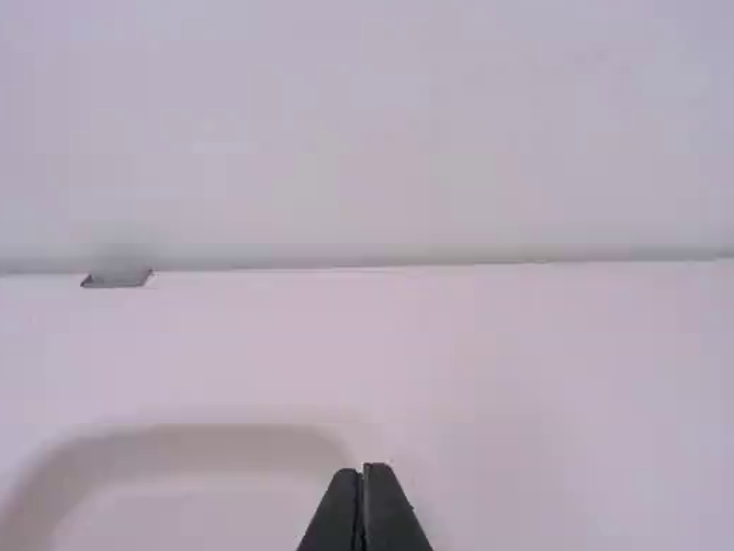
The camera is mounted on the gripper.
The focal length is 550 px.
Q: camera to the point at (138, 315) distance pls
A: 50.8 inches
B: 81.2 inches
C: 19.9 inches
D: 31.8 inches
A: C
Q: distance from camera to the point at (17, 54)?
A: 19.6 inches
B: 10.2 inches
A: A
Q: How far into the scene is the point at (682, 548), counting from the camera?
A: 7.6 inches
B: 11.5 inches
A: B
Q: Next, the distance between the point at (17, 54) and the point at (688, 450).
A: 2.9 inches
B: 6.0 inches
C: 12.2 inches
D: 24.7 inches
A: D
